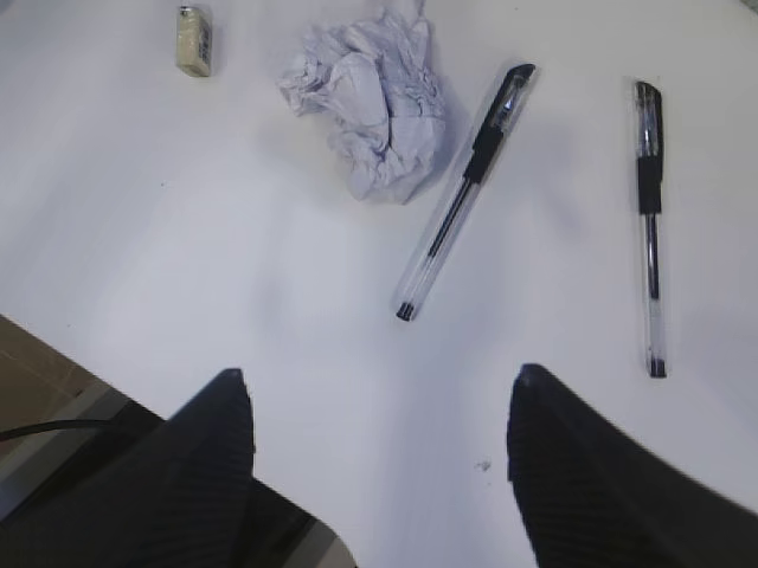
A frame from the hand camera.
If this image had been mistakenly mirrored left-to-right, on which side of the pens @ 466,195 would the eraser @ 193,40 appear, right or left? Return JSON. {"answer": "right"}
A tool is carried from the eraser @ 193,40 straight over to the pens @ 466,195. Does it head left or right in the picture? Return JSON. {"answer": "right"}
